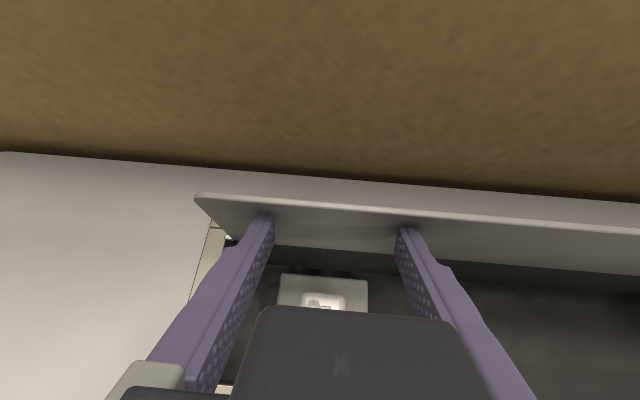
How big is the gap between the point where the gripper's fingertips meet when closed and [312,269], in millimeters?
148

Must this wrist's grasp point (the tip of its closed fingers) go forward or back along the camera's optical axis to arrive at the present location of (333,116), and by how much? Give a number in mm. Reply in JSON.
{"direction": "forward", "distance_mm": 41}

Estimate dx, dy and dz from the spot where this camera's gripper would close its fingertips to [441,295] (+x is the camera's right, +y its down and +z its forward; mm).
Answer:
(34, 14, -60)

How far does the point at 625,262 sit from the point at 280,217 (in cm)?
21.7

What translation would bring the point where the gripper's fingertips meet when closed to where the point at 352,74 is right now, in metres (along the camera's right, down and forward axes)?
(0.011, -0.092, 0.011)

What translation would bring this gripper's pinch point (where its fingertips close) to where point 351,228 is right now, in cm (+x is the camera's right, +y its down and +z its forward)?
(1.0, -0.3, 0.7)

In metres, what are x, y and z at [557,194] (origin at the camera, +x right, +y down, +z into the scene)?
(0.206, -0.005, 0.267)

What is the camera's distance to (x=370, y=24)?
0.152 meters

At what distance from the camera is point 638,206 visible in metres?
0.252

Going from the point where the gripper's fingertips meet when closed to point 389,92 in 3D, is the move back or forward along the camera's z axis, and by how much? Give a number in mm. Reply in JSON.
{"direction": "forward", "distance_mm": 20}

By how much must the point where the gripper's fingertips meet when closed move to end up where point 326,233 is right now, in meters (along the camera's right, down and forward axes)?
(-0.004, 0.001, 0.022)

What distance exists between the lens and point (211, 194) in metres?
0.149

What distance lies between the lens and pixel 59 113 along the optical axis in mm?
228

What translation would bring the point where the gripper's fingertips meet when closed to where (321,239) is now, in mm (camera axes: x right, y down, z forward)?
(-7, 7, 37)

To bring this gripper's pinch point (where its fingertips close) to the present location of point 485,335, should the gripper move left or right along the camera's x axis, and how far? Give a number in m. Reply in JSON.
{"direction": "right", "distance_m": 0.041}

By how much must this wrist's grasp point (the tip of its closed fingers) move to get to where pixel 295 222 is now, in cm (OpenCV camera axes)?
(-2.2, -0.7, 0.5)

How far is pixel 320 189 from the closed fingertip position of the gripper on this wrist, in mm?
90

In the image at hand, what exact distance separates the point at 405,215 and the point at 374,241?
0.177 feet

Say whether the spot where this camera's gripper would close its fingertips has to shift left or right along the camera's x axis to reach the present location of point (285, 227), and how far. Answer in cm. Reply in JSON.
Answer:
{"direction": "left", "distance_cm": 2.9}

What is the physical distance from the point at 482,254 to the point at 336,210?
0.120 m
